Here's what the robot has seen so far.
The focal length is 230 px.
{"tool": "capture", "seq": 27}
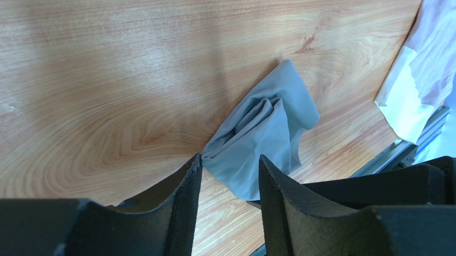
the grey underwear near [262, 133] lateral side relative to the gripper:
right
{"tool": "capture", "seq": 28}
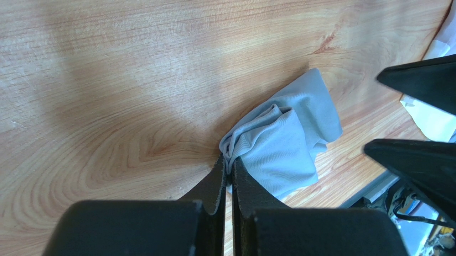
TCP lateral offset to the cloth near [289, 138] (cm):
right 3.8
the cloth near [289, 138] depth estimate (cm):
15.0
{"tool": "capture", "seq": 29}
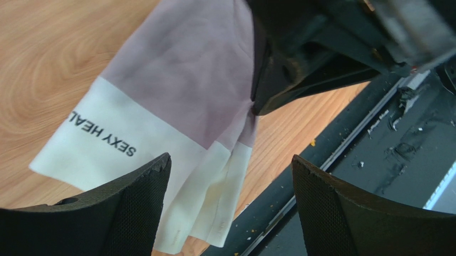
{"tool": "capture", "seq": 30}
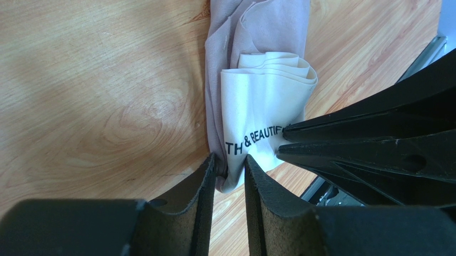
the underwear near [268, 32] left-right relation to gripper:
right
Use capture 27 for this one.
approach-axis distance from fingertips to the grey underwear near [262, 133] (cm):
1.4
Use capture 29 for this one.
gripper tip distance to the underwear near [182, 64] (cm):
9.4
